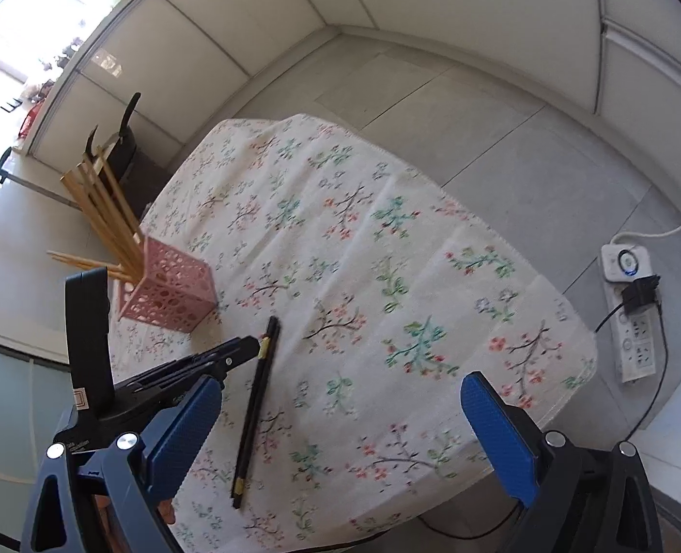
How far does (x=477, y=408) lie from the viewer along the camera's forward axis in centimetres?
9.3

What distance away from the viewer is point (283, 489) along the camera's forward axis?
0.209m

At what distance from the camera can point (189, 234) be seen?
1.315ft

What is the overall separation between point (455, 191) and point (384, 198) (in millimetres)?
331

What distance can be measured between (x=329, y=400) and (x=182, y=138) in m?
1.266

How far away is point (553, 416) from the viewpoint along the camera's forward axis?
0.468ft

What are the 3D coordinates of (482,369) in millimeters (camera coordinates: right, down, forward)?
(94, 60, 175)

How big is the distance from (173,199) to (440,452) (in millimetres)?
553

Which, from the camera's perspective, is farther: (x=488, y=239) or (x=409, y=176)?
(x=409, y=176)

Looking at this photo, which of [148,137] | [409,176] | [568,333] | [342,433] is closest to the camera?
[568,333]

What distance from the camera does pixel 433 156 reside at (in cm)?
57.0

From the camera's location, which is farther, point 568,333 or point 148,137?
point 148,137

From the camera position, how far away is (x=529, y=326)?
0.169 meters

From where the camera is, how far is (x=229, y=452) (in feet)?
0.818

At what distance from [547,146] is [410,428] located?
583 mm

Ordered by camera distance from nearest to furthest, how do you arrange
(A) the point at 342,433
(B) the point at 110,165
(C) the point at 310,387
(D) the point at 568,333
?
(D) the point at 568,333 < (A) the point at 342,433 < (C) the point at 310,387 < (B) the point at 110,165

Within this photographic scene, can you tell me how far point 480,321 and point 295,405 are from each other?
16.2cm

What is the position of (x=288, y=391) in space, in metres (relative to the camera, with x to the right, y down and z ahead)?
(-0.045, 0.099, 0.241)

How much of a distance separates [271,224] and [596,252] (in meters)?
0.499

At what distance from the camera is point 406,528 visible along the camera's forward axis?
34.9 cm

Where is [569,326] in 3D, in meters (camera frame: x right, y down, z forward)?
(0.157, 0.031, 0.158)

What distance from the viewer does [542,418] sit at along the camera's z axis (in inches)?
5.71
